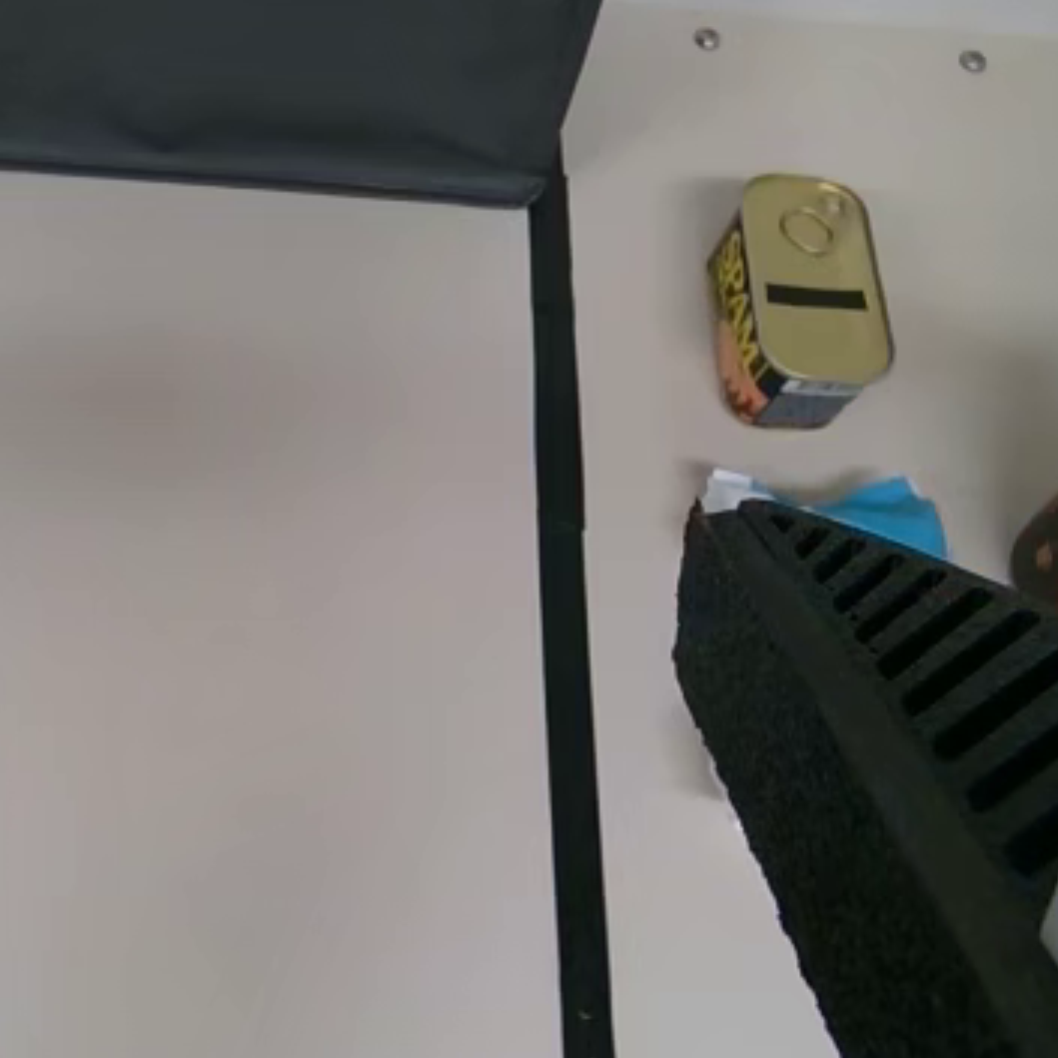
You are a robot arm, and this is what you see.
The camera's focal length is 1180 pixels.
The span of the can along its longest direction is 10.9 centimeters.
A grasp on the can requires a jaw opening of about 6.5 centimeters.
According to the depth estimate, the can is 48.2 centimeters from the camera.
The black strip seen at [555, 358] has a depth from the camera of 50.6 centimeters.
